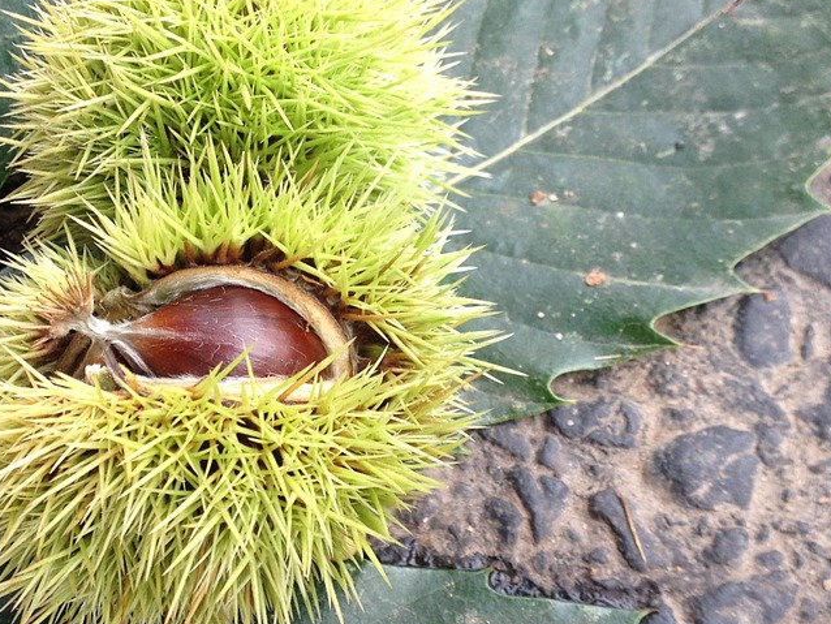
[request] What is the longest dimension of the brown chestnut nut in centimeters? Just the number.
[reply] 3.1
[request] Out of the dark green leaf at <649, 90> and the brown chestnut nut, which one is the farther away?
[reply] dark green leaf
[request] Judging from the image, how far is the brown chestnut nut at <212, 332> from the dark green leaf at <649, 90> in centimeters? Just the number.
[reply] 8.3
